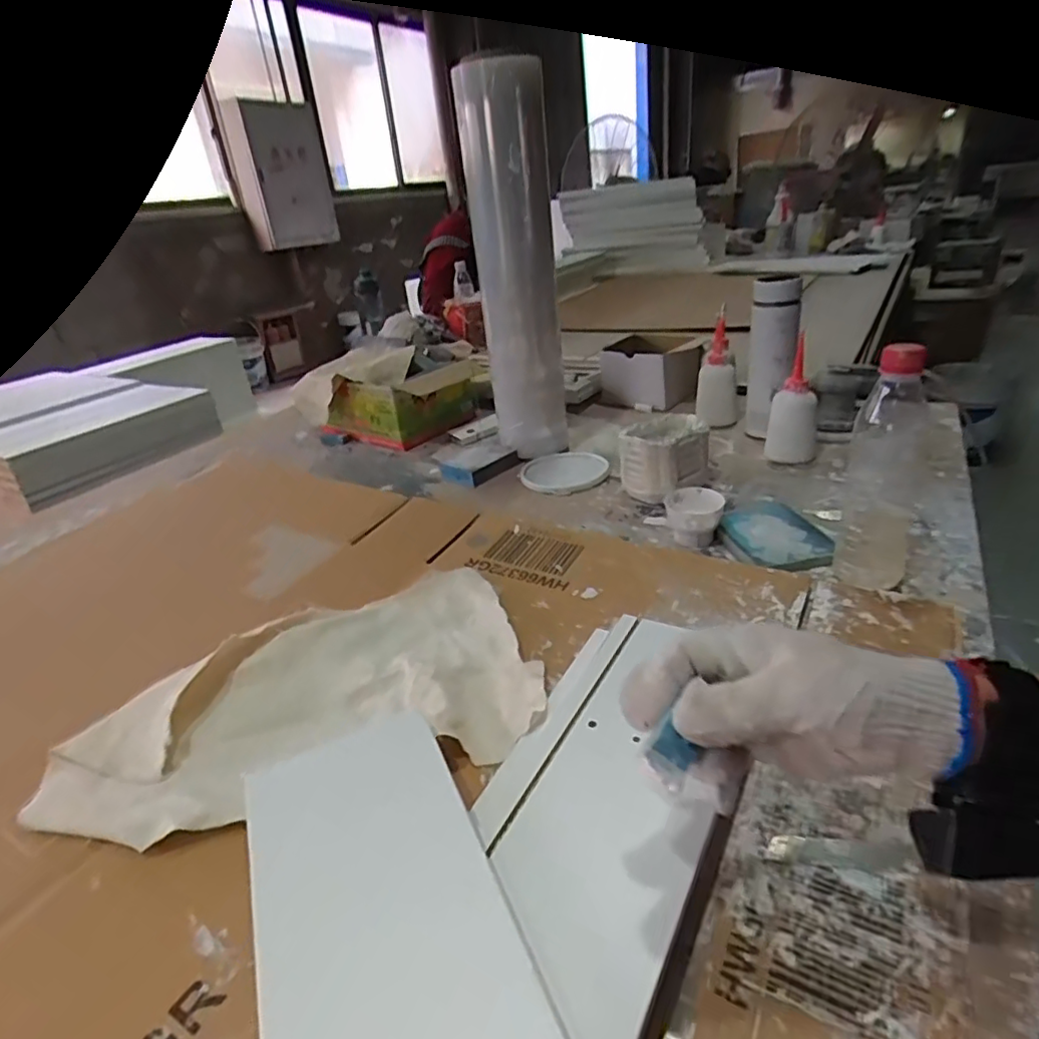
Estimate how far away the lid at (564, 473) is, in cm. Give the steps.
Edges: (519, 473), (609, 473)
Actual span ≈ 13.1 cm
Span in pixels = 609 - 519 = 90 px
Focal length ≈ 630 px
Distance from the camera = focal length × actual span / span in pixels = 630 × 13.1 / 90 = 91.7 cm
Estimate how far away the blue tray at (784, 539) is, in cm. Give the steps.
Edges: (721, 518), (833, 560)
Actual span ≈ 13.3 cm
Span in pixels = √((833 - 721)² + (560 - 518)²) = 120 px
Distance from the camera = focal length × actual span / span in pixels = 630 × 13.3 / 120 = 69.8 cm
